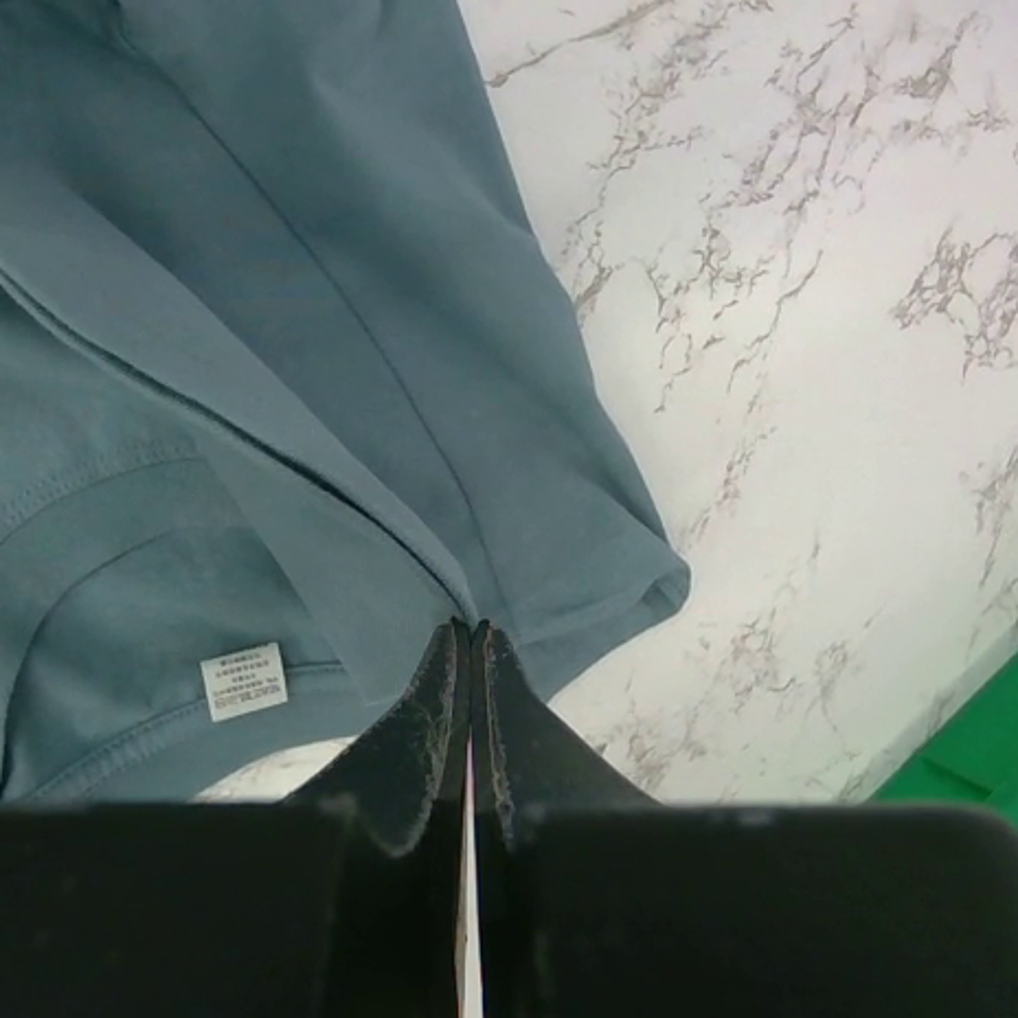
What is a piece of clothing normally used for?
It is worn to cover the body and keep it warm.
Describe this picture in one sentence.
A black gripper is pinching a blue-grey garment that lies on a white marble-patterned surface, with something green at the right edge.
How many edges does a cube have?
12 edges
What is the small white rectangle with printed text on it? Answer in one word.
Label
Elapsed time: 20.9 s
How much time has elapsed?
20.9 seconds
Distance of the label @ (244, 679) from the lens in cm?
28.0 cm.
